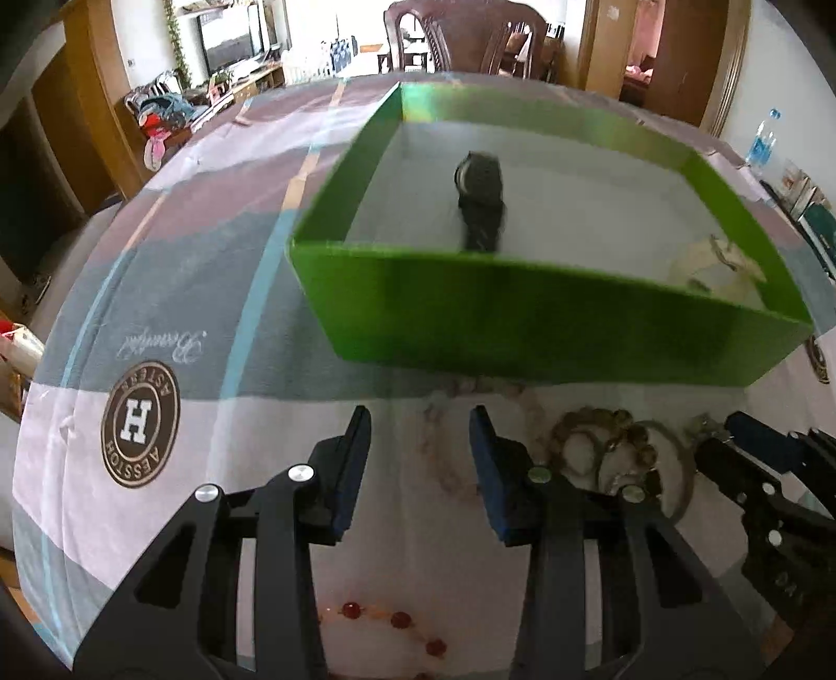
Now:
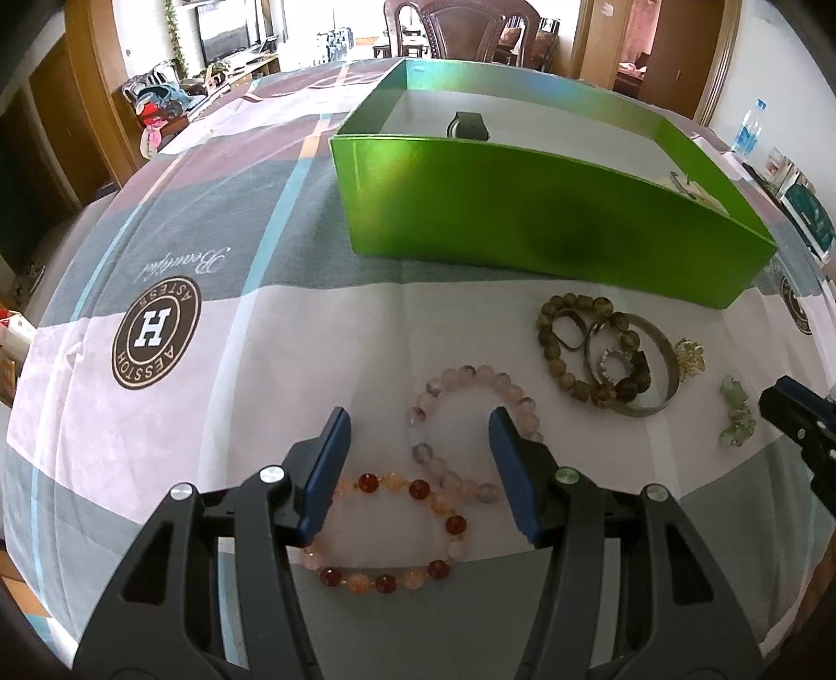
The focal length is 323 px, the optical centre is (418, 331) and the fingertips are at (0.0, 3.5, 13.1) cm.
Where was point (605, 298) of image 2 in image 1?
[625, 410]
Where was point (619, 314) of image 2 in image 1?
[638, 426]
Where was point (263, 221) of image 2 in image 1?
[239, 299]
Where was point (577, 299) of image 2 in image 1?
[593, 413]
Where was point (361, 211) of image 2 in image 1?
[339, 328]
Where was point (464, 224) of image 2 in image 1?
[461, 332]
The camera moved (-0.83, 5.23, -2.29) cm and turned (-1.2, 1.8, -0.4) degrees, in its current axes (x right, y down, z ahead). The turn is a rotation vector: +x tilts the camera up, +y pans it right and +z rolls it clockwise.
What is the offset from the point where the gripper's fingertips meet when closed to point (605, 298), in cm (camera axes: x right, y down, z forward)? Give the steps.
Match in image 1: (625, 410)
Lens distortion: too large to triangulate
Estimated depth ≈ 14.9 cm
Right of the camera ≈ 9.9 cm
Down from the camera ≈ -1.8 cm
Offset = (right, down, depth) - fingertips = (9.9, -1.8, 14.9) - (0.0, 3.5, 13.1) = (9.9, -5.3, 1.8) cm
Between the fingers? no
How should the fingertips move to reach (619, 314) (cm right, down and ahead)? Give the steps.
Match in image 1: (638, 426)
Lens distortion: too large to triangulate
Estimated depth ≈ 14.7 cm
Right of the camera ≈ 10.7 cm
Down from the camera ≈ -0.9 cm
Offset = (right, down, depth) - fingertips = (10.7, -0.9, 14.7) - (0.0, 3.5, 13.1) = (10.7, -4.4, 1.6) cm
Between the fingers? no
